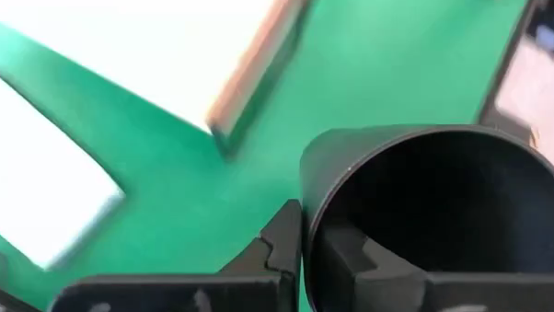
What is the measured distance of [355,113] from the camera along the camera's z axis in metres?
0.403

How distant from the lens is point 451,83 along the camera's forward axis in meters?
0.425

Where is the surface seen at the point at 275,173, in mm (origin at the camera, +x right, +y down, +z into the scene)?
(-2, 23, 383)

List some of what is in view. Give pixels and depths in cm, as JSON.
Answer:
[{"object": "small black cup", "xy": [439, 221], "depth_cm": 13.5}]

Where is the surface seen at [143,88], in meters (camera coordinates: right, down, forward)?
(-0.101, -0.051, 0.224)

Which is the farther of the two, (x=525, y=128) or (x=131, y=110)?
(x=525, y=128)

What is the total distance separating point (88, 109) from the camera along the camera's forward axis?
14.49 inches

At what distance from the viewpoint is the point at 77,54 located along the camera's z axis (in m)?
0.220

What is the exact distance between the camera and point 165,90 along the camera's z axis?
0.226 metres

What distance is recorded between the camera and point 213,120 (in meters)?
0.229

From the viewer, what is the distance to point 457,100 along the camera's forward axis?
42.3cm

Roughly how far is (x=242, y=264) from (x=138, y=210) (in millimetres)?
342

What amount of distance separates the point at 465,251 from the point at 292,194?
0.882 feet

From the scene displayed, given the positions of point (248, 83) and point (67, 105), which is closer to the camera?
point (248, 83)

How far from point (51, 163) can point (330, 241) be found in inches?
15.33

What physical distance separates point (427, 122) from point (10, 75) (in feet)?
1.767

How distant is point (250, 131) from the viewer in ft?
1.265

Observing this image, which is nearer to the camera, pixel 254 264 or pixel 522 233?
pixel 254 264
